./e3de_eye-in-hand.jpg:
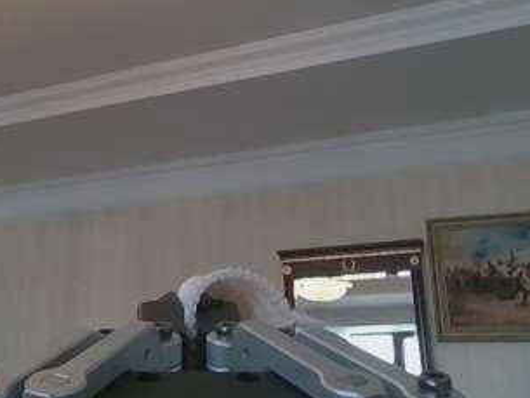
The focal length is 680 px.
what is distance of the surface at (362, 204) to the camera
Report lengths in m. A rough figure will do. 3.9 m.
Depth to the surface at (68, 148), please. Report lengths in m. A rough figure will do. 3.9 m.
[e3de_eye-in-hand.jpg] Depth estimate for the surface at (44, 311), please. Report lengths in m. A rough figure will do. 4.3 m.
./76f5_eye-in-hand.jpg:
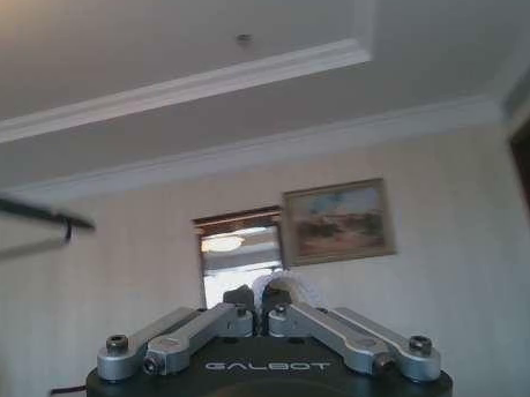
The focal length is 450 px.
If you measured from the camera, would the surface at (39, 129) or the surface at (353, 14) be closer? The surface at (353, 14).
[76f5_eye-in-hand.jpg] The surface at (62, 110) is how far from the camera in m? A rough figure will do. 3.1 m.
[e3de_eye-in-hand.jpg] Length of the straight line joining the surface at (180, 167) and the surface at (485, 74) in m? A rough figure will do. 1.9 m.
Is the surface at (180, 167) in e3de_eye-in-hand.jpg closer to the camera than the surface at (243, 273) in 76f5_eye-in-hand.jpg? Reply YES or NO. NO.
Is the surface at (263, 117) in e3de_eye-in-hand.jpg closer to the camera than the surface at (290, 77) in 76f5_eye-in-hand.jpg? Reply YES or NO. NO.
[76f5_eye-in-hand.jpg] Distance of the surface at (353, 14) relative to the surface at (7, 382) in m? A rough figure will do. 4.1 m.
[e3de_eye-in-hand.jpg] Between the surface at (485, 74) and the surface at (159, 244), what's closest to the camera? The surface at (485, 74).
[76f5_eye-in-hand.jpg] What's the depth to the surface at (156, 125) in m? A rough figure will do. 3.3 m.
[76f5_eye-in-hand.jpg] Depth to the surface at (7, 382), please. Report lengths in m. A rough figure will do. 3.8 m.
